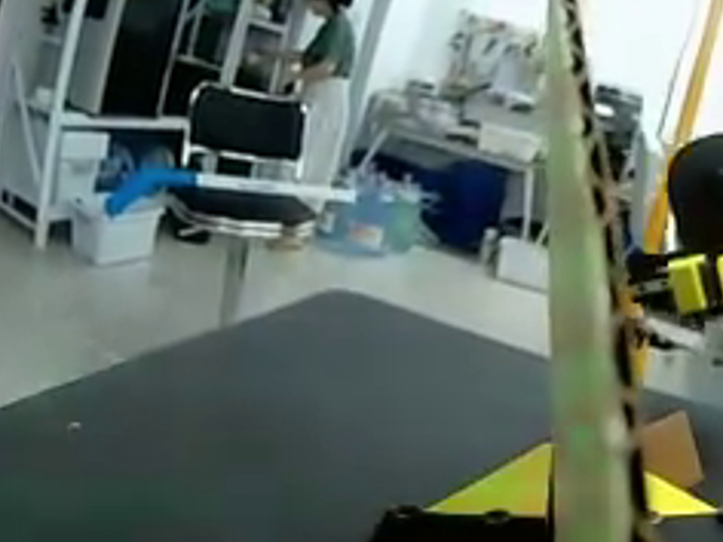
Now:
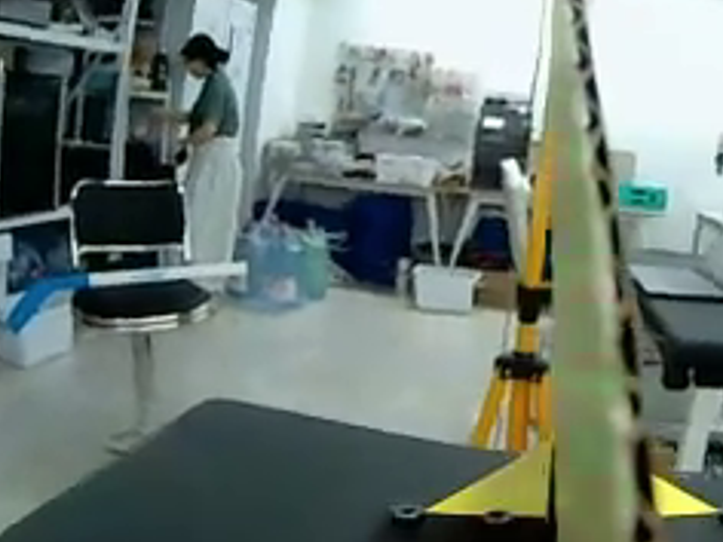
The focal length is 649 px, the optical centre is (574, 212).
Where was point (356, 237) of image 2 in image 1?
[449, 200]
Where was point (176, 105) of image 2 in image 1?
[291, 41]
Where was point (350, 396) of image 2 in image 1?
hidden
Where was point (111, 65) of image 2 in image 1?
out of view
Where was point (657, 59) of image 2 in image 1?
out of view
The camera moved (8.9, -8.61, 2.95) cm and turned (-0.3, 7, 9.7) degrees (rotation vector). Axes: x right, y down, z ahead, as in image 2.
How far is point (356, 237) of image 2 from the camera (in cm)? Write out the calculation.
Match in image 1: (449, 200)
Lens distortion: too large to triangulate
Estimated depth ≈ 436.6 cm
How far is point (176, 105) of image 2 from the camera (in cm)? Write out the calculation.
Match in image 1: (291, 41)
Lens distortion: too large to triangulate
Estimated depth ≈ 335.8 cm
